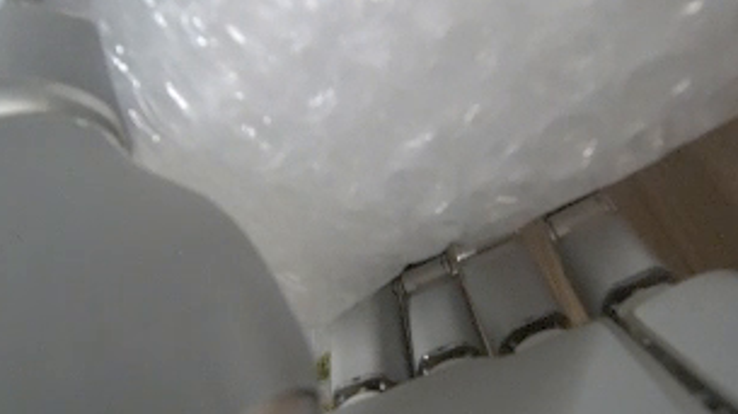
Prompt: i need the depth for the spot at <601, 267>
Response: It's roughly 9 cm from the lens.

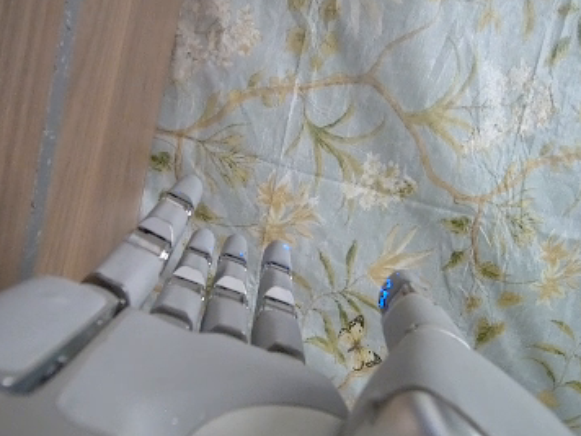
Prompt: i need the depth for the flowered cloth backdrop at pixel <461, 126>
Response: It's roughly 54 cm from the lens.

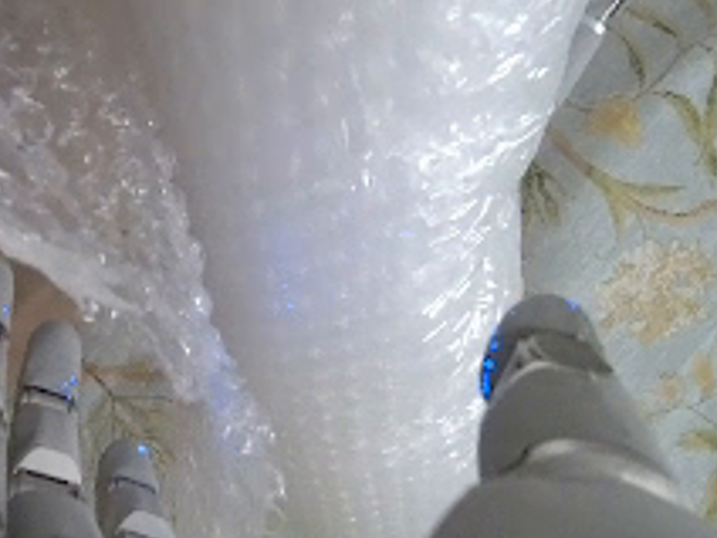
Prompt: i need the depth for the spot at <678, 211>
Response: It's roughly 70 cm from the lens.

